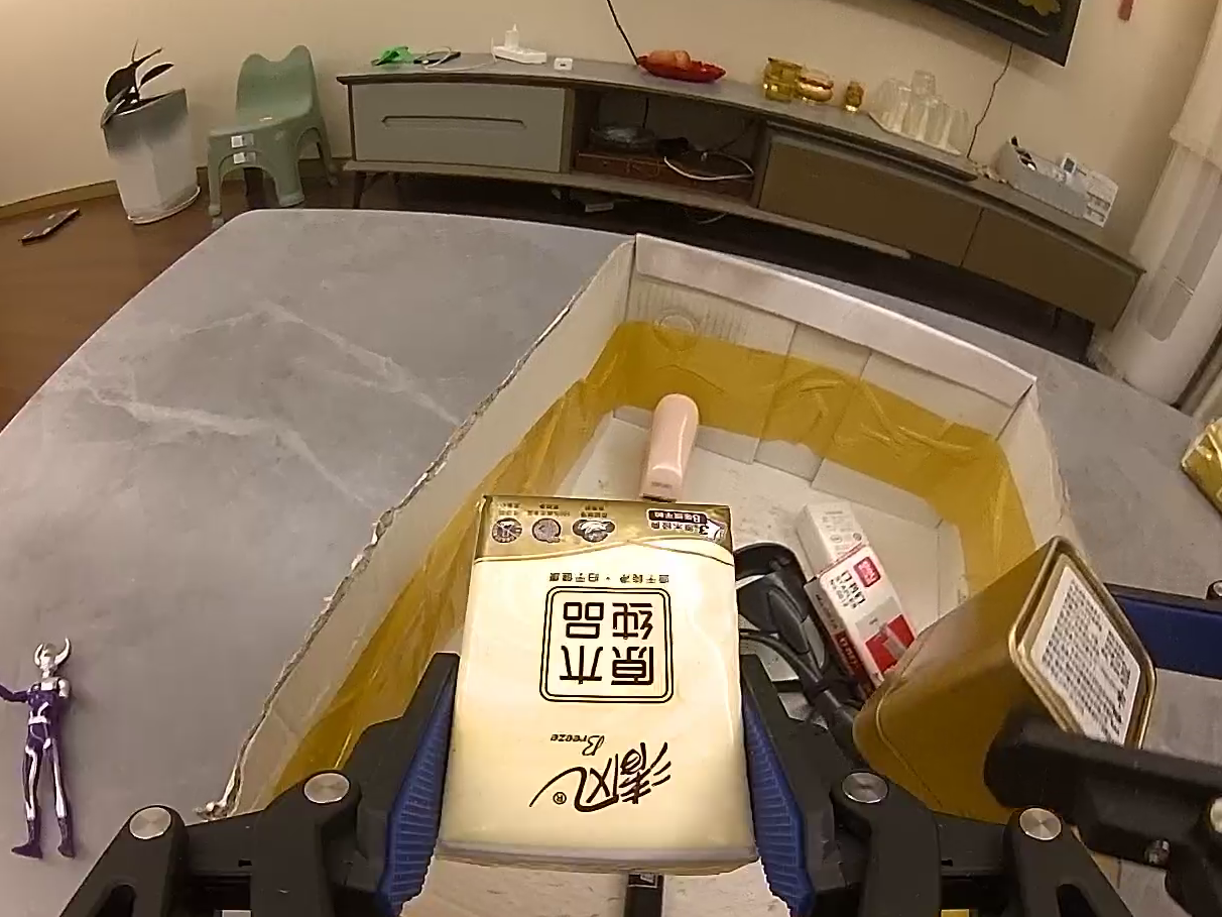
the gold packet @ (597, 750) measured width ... 5 cm
